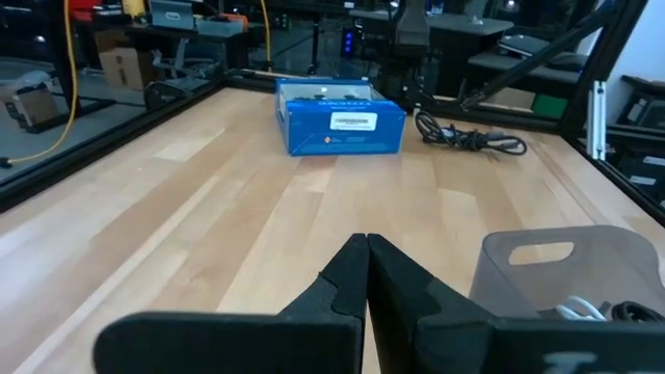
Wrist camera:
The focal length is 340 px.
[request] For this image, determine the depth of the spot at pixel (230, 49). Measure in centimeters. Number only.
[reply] 193
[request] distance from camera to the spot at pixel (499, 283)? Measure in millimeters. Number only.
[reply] 209
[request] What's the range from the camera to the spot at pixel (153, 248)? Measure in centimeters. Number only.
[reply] 30
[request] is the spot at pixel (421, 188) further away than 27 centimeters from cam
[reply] Yes.
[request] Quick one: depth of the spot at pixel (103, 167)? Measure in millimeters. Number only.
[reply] 407
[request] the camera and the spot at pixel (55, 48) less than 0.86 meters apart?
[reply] No.
